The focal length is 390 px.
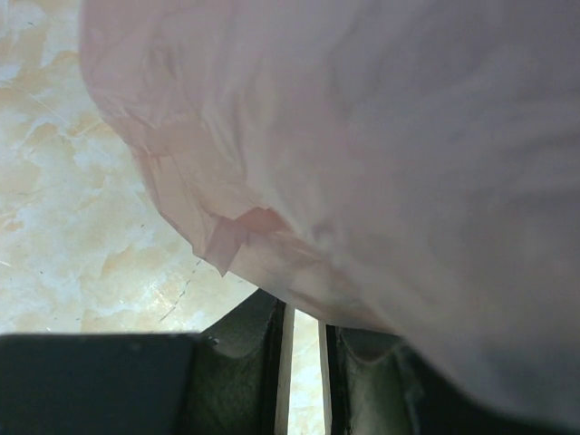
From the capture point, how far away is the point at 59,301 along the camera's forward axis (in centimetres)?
19.9

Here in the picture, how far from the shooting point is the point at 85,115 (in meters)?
0.193

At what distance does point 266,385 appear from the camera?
0.231ft

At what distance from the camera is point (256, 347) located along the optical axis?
2.83 inches

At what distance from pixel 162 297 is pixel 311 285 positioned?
0.484 feet

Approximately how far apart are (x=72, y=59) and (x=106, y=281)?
0.110 metres

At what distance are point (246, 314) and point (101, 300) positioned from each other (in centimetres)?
14.3

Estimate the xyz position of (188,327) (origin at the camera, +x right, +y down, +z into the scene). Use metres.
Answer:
(-0.058, 0.063, 0.227)

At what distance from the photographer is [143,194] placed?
20.9cm

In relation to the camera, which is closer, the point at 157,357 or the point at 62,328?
the point at 157,357

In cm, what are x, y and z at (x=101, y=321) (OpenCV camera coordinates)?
(-9.9, 5.4, 20.8)

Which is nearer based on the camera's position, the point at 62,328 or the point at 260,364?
the point at 260,364

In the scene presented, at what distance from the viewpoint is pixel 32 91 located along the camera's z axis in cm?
18.4

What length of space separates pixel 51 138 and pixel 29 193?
0.092 feet

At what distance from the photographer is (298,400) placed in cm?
26.5

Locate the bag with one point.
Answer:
[422, 136]

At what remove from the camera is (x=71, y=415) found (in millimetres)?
32

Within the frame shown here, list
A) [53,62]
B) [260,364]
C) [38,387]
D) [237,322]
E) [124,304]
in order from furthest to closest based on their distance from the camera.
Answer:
[124,304] > [53,62] > [237,322] > [260,364] > [38,387]
